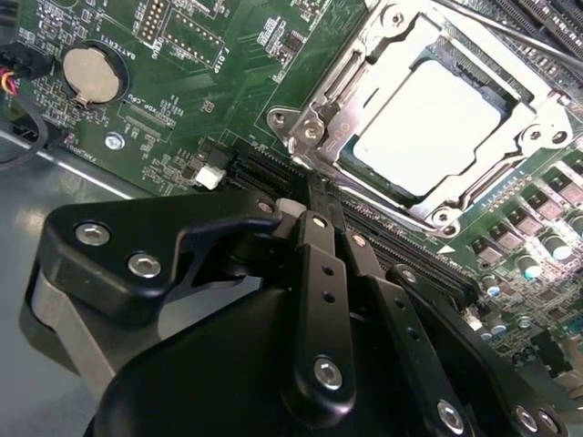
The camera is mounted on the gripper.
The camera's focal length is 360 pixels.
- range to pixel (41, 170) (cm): 14.3
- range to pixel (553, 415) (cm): 8.2
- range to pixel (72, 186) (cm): 14.7
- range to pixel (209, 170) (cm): 13.7
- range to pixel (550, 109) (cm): 13.1
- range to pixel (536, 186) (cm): 15.2
